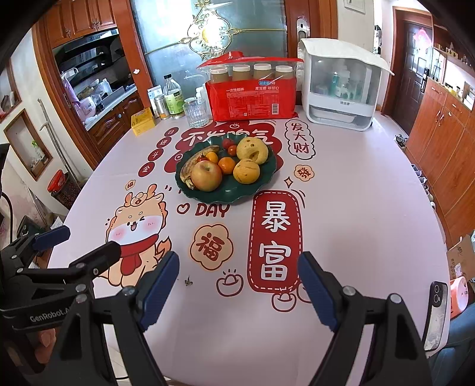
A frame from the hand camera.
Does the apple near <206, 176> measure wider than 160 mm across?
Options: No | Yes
No

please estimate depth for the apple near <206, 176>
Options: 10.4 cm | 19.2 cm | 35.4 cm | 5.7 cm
35.4 cm

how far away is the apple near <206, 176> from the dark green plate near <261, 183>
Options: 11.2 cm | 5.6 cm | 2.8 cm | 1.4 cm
11.2 cm

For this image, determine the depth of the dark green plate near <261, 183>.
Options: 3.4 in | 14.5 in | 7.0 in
14.5 in

